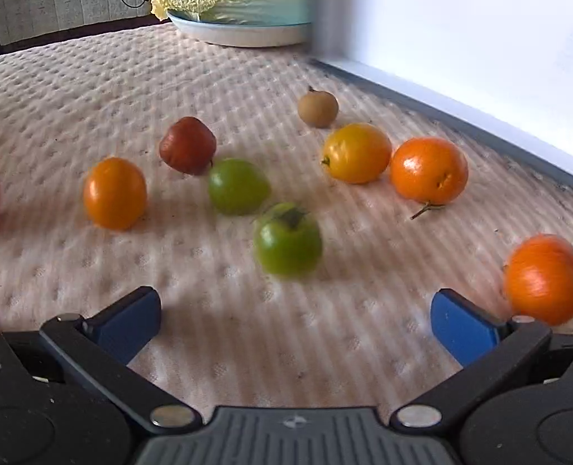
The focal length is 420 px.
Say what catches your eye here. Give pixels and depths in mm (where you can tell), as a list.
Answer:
- small brown fruit (318, 108): 209 mm
- tilted white tray (510, 30)
- counter (75, 108): 237 mm

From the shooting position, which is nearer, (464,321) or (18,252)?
(464,321)

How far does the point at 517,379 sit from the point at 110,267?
12.7 cm

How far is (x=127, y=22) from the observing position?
1494mm

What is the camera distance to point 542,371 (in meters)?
0.082

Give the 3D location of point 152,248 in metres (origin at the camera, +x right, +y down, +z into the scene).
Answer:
(-0.048, 0.006, 0.146)

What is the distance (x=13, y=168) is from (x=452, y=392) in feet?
0.716

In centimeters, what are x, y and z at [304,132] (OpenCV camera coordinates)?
(0.9, -5.1, 21.1)

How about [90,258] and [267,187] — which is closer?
[90,258]

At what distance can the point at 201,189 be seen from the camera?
0.173 m

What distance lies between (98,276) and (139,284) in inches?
0.62

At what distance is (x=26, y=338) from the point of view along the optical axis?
8.5cm

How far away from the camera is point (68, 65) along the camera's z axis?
311 millimetres

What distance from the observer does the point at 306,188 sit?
17.5 cm

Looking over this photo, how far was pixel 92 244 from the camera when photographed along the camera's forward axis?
0.145 m

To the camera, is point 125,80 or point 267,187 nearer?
point 267,187

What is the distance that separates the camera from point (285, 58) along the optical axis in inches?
11.82

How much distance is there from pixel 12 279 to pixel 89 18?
5.728 feet
